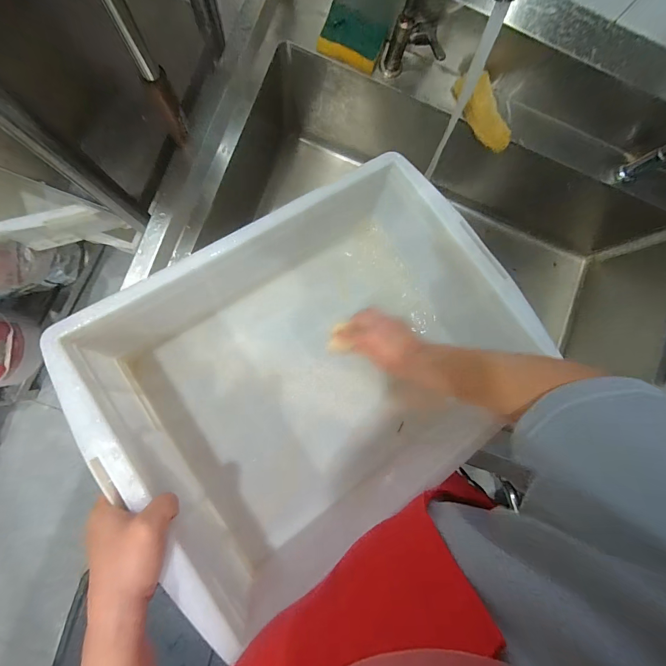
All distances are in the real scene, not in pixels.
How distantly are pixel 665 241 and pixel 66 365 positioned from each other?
3.467ft

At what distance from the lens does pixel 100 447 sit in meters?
0.325

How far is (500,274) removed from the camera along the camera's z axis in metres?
0.460

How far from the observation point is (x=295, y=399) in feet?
1.745

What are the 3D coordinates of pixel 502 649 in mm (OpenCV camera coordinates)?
(88, 164, 173)

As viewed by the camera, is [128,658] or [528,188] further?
[528,188]

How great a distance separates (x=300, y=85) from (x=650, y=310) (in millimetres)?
903

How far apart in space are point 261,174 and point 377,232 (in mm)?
353

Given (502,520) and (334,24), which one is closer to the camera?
(502,520)

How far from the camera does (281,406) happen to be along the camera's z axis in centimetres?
52.5

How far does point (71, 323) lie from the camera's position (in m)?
0.352

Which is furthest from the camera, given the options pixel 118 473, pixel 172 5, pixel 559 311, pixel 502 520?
pixel 559 311

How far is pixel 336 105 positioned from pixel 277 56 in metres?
0.140

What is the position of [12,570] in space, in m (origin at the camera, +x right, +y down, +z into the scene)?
(-1.280, 0.951, 1.334)

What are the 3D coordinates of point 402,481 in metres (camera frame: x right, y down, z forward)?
(0.099, 0.211, 0.473)

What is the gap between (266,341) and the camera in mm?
537

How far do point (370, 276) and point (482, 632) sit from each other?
49.4cm

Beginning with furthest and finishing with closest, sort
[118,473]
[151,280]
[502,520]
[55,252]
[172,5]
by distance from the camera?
[55,252] > [172,5] > [151,280] > [118,473] > [502,520]

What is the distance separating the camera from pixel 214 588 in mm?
330

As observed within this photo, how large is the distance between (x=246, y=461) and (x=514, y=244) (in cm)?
81.0

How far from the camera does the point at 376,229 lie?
23.47 inches

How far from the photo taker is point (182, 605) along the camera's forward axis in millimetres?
307

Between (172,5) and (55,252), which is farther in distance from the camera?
(55,252)
